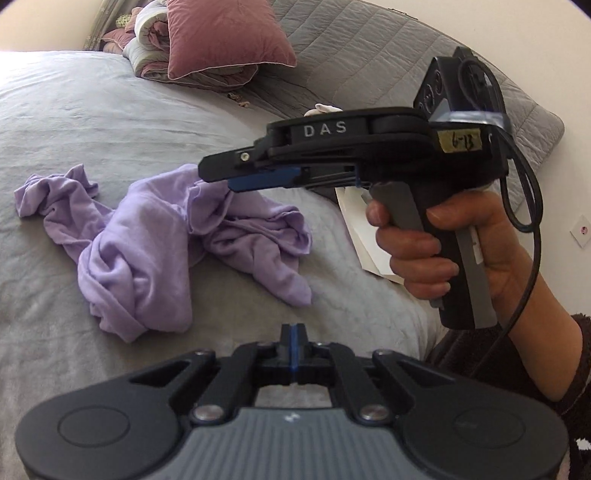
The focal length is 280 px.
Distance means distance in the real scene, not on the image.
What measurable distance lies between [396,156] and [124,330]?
18.3 cm

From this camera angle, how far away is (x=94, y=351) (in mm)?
131

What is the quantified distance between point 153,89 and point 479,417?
2.953 feet

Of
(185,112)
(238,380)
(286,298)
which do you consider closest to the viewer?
(238,380)

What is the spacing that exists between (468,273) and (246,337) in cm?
16.5

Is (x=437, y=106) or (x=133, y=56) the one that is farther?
(x=133, y=56)

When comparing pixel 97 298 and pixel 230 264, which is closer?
pixel 97 298

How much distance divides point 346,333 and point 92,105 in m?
0.589

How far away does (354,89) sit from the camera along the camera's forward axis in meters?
0.853

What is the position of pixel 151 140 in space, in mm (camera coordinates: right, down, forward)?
(-232, -167, 398)

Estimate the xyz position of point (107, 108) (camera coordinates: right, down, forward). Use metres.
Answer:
(-0.364, -0.267, 0.421)

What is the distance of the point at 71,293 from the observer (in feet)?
0.496

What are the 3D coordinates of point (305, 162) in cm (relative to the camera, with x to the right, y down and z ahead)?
(0.6, -4.3, 15.2)

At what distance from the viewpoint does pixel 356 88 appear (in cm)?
85.1

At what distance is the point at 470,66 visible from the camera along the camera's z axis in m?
0.118

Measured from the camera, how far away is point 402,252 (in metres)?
0.173

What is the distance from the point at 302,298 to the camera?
0.256 meters

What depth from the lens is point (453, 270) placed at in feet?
0.518

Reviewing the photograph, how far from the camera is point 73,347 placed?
0.405ft

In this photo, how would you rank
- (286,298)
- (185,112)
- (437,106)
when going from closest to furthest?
(437,106) < (286,298) < (185,112)

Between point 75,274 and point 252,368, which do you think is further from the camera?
point 75,274

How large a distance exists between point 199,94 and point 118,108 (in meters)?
0.424

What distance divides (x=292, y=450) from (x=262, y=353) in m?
0.055
